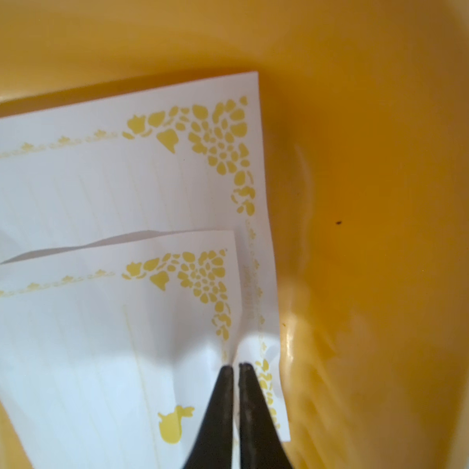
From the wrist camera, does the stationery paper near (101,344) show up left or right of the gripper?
I'd say left.
